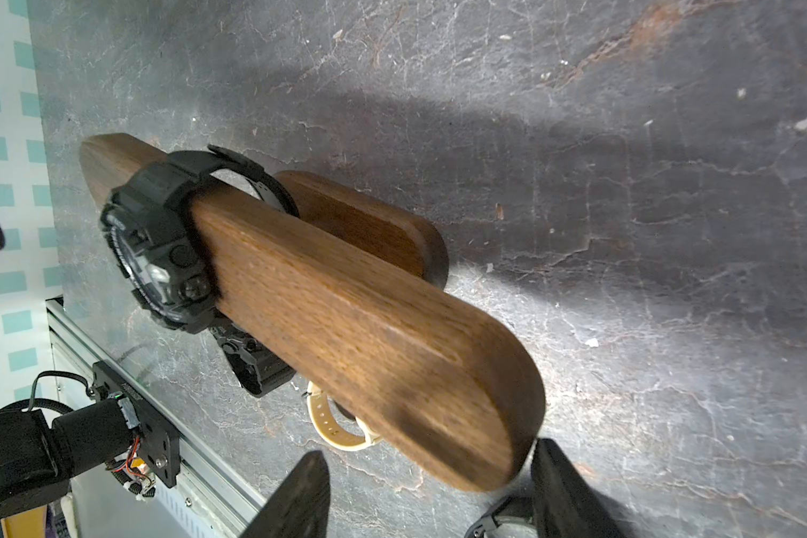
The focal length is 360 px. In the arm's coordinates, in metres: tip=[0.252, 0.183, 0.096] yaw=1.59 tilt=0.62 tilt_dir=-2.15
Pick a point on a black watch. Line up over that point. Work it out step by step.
Black watch: at (145, 214)
Going straight down, the gripper lands at: (438, 464)
Error right in the picture ≈ -0.109 m
Error up in the picture ≈ 0.065 m
Picture right, in the arm's axes = (cos(yaw), sin(yaw)) = (cos(1.59), sin(1.59)) = (-0.019, 1.000)
Picture up, in the arm's axes = (-sin(yaw), cos(yaw)) = (-1.000, -0.019)
Move = error right · picture right + error up · picture up = -0.109 · (-0.019, 1.000) + 0.065 · (-1.000, -0.019) = (-0.063, -0.110) m
Goal = tip + move = (0.252, 0.183) + (-0.063, -0.110) = (0.189, 0.073) m
Distance to move = √((-0.063)² + (-0.110)²) = 0.127 m
Already lined up (within 0.02 m)? 0.127 ≥ 0.02, so no
